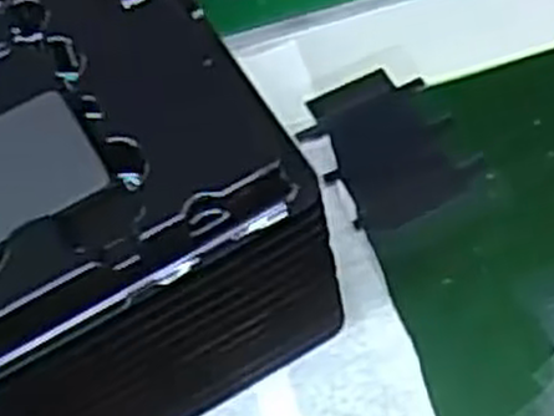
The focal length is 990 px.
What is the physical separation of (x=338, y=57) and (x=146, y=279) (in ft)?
0.509

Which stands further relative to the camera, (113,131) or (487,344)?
(487,344)

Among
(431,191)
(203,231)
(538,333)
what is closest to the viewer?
(203,231)

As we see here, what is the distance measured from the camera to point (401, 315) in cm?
31.1

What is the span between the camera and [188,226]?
23.8 centimetres

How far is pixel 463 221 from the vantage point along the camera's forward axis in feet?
1.071

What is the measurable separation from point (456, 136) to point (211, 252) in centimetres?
13.3

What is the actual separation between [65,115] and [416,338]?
0.124 m

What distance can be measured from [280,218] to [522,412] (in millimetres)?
102

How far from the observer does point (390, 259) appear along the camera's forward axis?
0.321 meters

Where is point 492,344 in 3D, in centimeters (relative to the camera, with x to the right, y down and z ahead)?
(6.7, 4.3, 30.2)

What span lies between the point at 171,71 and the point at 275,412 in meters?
0.109

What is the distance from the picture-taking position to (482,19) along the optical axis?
367 mm

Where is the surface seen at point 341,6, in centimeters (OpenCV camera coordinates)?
(2.5, -7.8, 38.6)

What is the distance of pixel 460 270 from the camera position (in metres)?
0.316

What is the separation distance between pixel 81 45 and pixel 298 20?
0.137m

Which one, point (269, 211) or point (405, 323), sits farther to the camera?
point (405, 323)

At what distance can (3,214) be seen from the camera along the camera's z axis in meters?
0.250

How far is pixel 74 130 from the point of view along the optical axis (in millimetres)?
260

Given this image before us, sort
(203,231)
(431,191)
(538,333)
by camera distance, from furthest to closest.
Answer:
(431,191) → (538,333) → (203,231)

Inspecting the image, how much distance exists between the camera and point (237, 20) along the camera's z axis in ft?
1.271

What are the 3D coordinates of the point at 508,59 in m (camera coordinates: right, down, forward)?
(0.085, -0.055, 0.357)

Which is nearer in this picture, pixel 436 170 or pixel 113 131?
pixel 113 131
